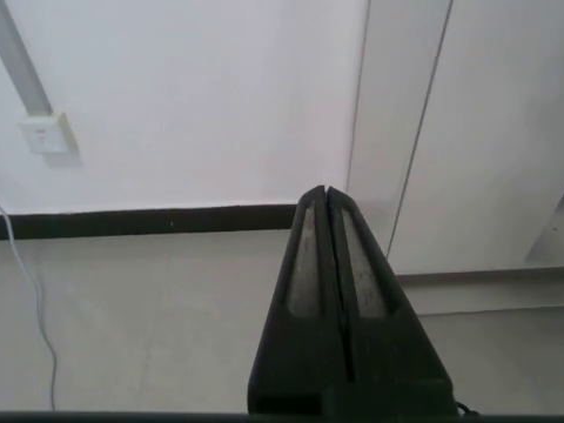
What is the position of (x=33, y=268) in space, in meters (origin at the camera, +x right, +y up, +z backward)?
(-0.580, -0.133, -0.890)

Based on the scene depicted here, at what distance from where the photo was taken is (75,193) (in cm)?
88.3

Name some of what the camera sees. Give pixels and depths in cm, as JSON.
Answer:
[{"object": "cabinet", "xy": [484, 118], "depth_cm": 51.4}]

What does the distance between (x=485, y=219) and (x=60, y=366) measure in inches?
33.35

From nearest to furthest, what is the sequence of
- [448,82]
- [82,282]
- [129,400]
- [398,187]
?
[448,82] → [398,187] → [129,400] → [82,282]

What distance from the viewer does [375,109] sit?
0.671 m

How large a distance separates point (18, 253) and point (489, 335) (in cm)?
110.8

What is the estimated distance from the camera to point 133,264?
90.3 centimetres

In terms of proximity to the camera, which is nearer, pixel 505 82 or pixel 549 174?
pixel 505 82

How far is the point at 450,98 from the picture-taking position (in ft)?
1.604

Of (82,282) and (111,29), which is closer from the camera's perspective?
(111,29)

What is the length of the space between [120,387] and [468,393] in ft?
2.208

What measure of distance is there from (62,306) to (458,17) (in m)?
0.900

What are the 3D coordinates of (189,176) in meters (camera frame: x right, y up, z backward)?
(-0.214, 0.080, -0.884)

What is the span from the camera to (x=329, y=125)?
837 millimetres

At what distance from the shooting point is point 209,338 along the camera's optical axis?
789 millimetres

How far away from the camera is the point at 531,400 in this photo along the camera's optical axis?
2.333ft

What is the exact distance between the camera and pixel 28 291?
0.849 metres
